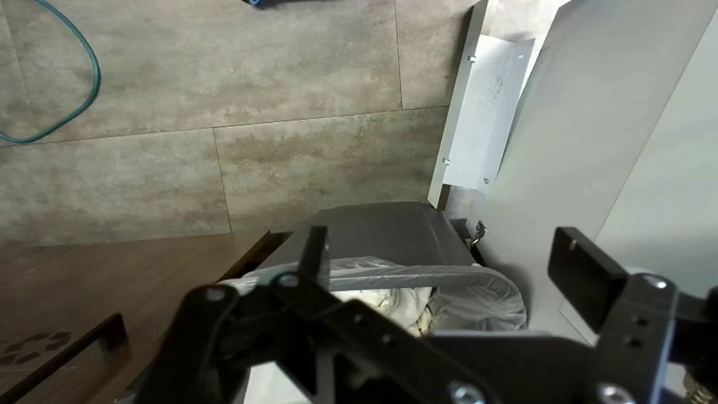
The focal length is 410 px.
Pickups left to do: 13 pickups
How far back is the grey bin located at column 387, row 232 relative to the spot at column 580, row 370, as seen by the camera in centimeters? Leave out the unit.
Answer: 64.4
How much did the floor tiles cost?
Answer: I can't tell what the tiles cost from a photo.
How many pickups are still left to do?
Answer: There are 13 pickups left to do.
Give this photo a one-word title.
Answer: Trash
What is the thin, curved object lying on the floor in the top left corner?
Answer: A green cable or hose
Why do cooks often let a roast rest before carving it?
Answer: Resting helps the meat hold on to its juices when it is cut.
